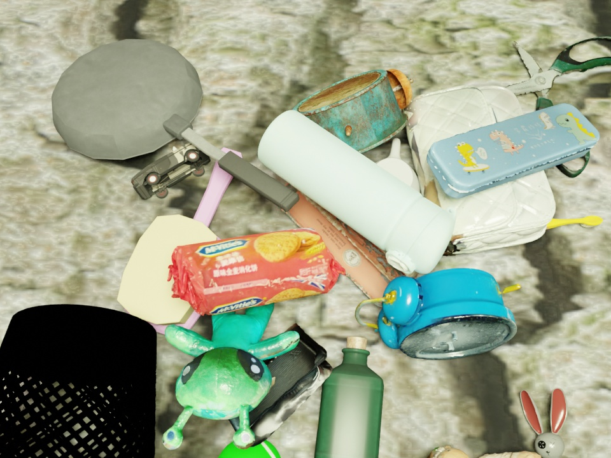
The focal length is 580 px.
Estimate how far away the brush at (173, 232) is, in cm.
65.2
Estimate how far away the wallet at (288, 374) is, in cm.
58.2
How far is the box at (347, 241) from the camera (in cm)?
65.1
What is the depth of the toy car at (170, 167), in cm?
67.8
